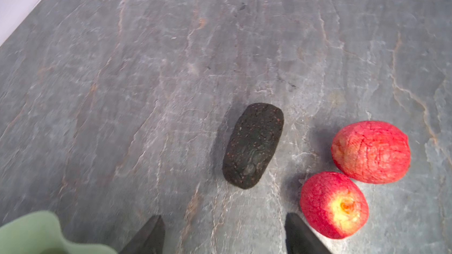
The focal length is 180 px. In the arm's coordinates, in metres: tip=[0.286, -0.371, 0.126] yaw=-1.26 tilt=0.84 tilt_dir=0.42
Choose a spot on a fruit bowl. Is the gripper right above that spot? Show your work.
Fruit bowl: at (25, 235)
Going straight down, the gripper lands at: (230, 211)
Error right in the picture ≈ -0.175 m
Error up in the picture ≈ -0.014 m
Picture right, in the arm's axes = (cos(yaw), sin(yaw)) = (cos(-1.26), sin(-1.26)) = (0.306, -0.952)
Picture up, in the arm's axes = (-sin(yaw), cos(yaw)) = (0.952, 0.306)
Move = error right · picture right + error up · picture up = -0.175 · (0.306, -0.952) + (-0.014) · (0.952, 0.306) = (-0.067, 0.162) m
Target = tip + move = (0.286, -0.371) + (-0.067, 0.162) = (0.219, -0.209) m
Length of the move = √((-0.067)² + 0.162²) = 0.175 m
Lined up (within 0.02 m)? 0.175 ≥ 0.02, so no
